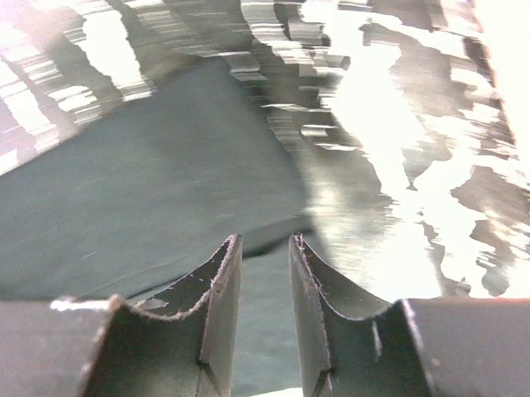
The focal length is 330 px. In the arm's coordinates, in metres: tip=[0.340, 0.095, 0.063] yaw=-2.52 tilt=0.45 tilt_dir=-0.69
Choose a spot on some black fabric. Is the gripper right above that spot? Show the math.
Black fabric: at (129, 204)
Spot straight below the gripper: (276, 195)
Gap right in the picture ≈ -0.096 m
Gap up in the picture ≈ -0.011 m
Picture right, in the arm's axes = (cos(yaw), sin(yaw)) = (cos(-2.52), sin(-2.52)) = (-0.813, -0.582)
Picture up, in the arm's axes = (-sin(yaw), cos(yaw)) = (0.582, -0.813)
Move = gap right × picture right + gap up × picture up = -0.096 × (-0.813, -0.582) + (-0.011) × (0.582, -0.813) = (0.072, 0.065) m
New position = tip + move = (0.340, 0.095) + (0.072, 0.065) = (0.412, 0.160) m
Distance to move = √(0.072² + 0.065²) = 0.097 m
Lined up (within 0.02 m)? 0.097 ≥ 0.02, so no
